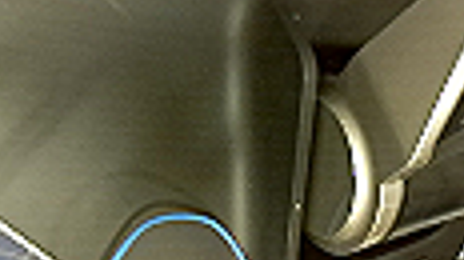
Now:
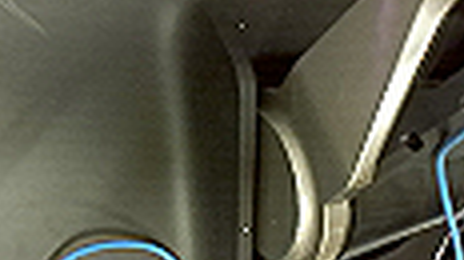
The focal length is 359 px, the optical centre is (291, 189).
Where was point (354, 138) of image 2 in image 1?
[417, 116]
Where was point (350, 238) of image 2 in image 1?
[399, 218]
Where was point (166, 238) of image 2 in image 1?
[218, 210]
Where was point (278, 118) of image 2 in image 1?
[336, 101]
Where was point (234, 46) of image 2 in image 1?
[296, 33]
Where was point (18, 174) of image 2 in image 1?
[100, 146]
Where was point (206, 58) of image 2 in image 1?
[269, 44]
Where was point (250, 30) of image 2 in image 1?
[301, 20]
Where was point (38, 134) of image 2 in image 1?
[119, 110]
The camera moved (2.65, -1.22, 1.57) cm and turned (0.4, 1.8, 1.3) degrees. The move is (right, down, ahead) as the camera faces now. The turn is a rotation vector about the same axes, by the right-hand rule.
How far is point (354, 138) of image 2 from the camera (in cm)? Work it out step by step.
Match in image 1: (417, 116)
Lens distortion: small
Without the rotation = (417, 116) rotated by (-0.4, -1.8, -1.3) degrees = (403, 117)
Shift in x = 403 − 354 = 49 px
Pixels from centre = 403 − 291 = 112 px
Depth = (focal length × move right − pixels from centre × move ahead) ÷ shift = (359 × 2.65 − 112 × 1.57) ÷ 49 = (951.35 − 175.84) ÷ 49 = 775.51 ÷ 49 = 15.8 cm
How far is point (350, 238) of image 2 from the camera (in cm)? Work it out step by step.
Match in image 1: (399, 218)
Lens distortion: small
Without the rotation = (399, 218) rotated by (-0.4, -1.8, -1.3) degrees = (388, 218)
Shift in x = 388 − 350 = 38 px
Pixels from centre = 388 − 291 = 97 px
Depth = (focal length × move right − pixels from centre × move ahead) ÷ shift = (359 × 2.65 − 97 × 1.57) ÷ 38 = (951.35 − 152.29) ÷ 38 = 799.06 ÷ 38 = 21.0 cm
